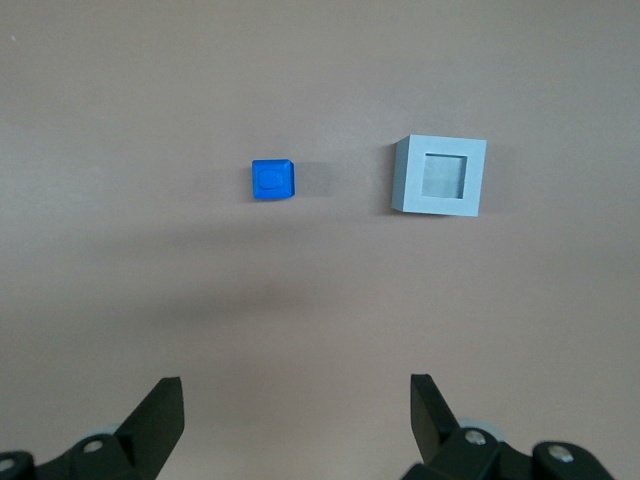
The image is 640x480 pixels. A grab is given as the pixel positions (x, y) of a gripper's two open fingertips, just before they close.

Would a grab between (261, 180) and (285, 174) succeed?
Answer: No

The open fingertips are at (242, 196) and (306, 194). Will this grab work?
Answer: Yes

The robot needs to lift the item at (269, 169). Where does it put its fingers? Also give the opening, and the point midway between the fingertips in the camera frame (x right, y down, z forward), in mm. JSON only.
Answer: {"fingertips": [[247, 180], [300, 178]], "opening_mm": 66, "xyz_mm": [-62, -77, 480]}

